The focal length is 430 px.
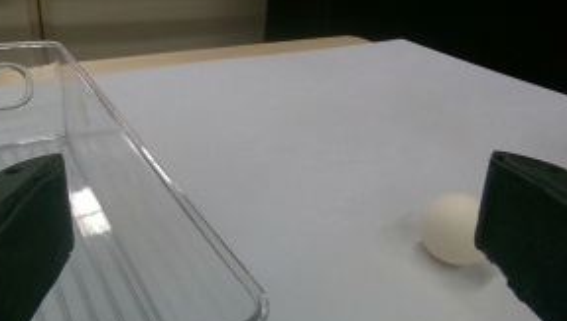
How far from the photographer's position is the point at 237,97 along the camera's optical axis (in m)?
0.419

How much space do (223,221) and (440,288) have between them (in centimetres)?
12.5

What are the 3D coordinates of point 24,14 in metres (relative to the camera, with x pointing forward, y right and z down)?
(1.315, -0.867, -0.489)

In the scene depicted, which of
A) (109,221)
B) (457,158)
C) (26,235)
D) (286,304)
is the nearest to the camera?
(26,235)

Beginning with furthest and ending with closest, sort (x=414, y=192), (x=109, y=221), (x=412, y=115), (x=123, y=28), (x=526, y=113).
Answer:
(x=123, y=28) → (x=526, y=113) → (x=412, y=115) → (x=414, y=192) → (x=109, y=221)

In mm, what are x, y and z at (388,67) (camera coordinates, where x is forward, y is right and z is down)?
(567, 134, -120)

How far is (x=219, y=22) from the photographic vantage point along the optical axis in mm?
1769

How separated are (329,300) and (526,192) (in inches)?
6.28

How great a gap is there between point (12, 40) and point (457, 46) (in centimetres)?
136.3

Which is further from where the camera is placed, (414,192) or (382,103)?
(382,103)

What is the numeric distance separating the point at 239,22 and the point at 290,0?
0.451m

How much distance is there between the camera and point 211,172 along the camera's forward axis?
0.301 meters

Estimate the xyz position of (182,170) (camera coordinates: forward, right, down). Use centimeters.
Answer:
(29.8, -7.2, 0.7)

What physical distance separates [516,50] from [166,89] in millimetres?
848

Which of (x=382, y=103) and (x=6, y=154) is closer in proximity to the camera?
(x=6, y=154)

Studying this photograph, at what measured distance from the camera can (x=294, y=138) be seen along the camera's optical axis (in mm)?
365

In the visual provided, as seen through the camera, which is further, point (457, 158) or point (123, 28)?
point (123, 28)

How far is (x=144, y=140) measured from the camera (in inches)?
12.67

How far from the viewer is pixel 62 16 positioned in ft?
4.552

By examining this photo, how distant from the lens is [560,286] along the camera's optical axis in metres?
0.073

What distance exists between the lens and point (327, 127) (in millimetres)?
394

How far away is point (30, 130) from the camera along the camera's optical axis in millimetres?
294

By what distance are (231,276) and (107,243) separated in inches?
4.97
